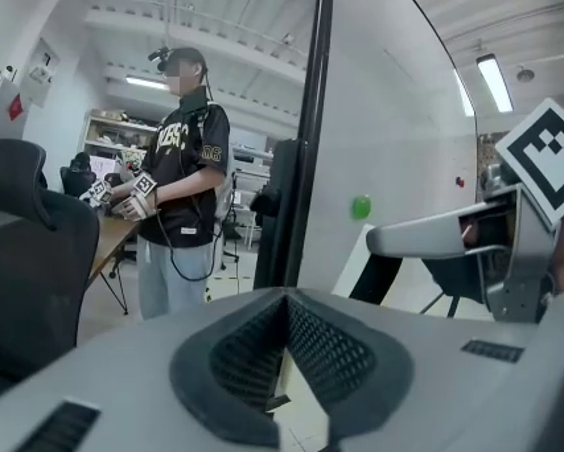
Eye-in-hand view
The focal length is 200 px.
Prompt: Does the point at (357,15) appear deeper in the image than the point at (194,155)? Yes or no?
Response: No

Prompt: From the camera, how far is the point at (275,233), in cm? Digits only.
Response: 19.2

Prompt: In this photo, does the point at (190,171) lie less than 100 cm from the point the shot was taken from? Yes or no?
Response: Yes

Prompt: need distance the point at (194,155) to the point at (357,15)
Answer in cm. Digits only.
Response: 72.3

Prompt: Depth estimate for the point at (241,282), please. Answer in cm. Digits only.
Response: 249.5

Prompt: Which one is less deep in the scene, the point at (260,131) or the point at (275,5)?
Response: point at (275,5)

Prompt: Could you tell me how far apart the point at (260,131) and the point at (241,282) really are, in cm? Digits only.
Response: 322.0

